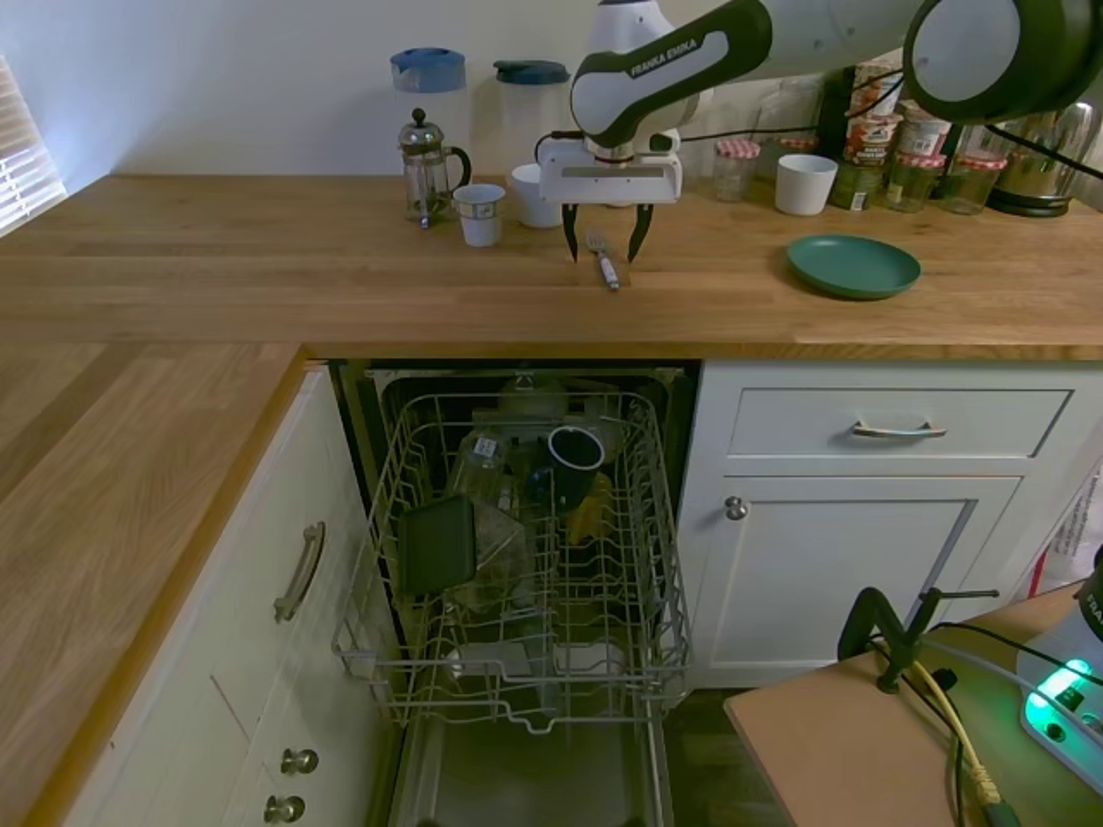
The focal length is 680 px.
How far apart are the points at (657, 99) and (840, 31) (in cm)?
17.8
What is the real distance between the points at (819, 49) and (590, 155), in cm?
36.8
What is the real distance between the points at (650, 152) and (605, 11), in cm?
17.7
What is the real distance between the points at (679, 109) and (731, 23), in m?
0.168
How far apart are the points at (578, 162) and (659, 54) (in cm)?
26.4
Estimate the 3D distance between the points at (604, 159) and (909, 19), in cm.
42.9
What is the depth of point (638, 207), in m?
0.977
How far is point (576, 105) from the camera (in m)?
0.760
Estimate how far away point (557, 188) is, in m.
0.947
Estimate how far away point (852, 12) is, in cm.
56.0
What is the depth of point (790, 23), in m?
0.594
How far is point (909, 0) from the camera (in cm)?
53.1
